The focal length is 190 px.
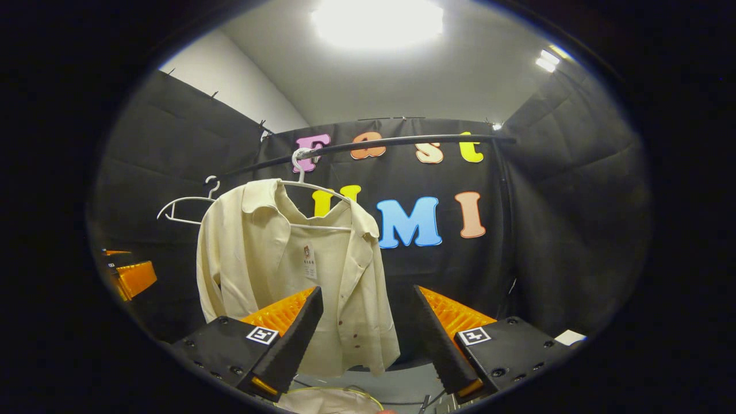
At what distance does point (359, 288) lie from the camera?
392 mm

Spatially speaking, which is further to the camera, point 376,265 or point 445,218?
point 445,218

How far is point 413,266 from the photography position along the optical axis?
942 millimetres

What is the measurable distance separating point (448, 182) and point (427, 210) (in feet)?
0.79

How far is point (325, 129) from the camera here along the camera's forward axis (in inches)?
47.95

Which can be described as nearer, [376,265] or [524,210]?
[376,265]

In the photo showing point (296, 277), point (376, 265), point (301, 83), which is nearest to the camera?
point (296, 277)

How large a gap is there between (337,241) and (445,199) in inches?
31.83

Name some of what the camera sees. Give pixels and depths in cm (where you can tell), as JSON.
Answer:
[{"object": "laundry hamper", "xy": [330, 399]}, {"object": "small tag", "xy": [310, 261], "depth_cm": 35.3}]

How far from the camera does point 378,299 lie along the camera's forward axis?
1.375 feet

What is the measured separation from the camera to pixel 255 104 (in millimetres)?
1629

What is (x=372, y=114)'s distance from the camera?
260.5cm

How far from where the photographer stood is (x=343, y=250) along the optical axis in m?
0.40

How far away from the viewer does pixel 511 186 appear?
0.89 metres

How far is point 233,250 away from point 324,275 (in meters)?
0.21

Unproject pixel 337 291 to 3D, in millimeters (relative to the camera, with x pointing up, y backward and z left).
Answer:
(-211, -386, 73)

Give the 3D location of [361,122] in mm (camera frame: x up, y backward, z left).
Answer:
(737, -1207, 59)

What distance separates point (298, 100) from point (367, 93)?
109.1 centimetres
